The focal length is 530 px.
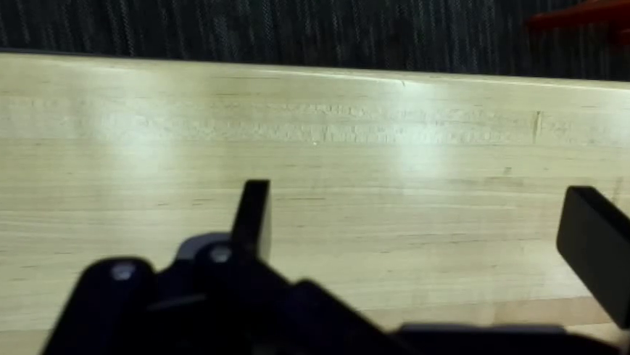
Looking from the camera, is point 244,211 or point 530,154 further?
point 530,154

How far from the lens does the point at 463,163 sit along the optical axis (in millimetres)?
407

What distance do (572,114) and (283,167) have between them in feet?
0.770

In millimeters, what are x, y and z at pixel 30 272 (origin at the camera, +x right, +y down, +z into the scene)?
(-187, 62, 359)

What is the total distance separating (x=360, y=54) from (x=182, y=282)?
1.245 meters

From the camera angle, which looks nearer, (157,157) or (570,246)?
(570,246)

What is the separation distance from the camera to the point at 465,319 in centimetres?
43.8

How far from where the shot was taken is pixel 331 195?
1.283ft

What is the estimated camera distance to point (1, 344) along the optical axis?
36.5 cm

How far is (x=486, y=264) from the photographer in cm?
43.0

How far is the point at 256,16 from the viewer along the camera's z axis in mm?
1232

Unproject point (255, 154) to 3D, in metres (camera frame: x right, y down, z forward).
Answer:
(-0.042, -0.016, 0.373)

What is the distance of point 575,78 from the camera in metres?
1.445

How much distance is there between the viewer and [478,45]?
1366 mm

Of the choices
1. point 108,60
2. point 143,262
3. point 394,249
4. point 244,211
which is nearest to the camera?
point 143,262

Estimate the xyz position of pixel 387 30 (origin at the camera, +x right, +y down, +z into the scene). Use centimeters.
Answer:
(18.1, -36.8, 130.6)

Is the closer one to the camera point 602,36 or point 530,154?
point 530,154

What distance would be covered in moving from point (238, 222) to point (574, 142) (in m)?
0.373

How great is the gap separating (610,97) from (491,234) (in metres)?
0.146

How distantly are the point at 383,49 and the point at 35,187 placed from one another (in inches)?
42.58

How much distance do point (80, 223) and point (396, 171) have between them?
0.223 m

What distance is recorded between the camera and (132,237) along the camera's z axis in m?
0.368

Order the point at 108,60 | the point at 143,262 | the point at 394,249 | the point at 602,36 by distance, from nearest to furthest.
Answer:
the point at 143,262 → the point at 108,60 → the point at 394,249 → the point at 602,36
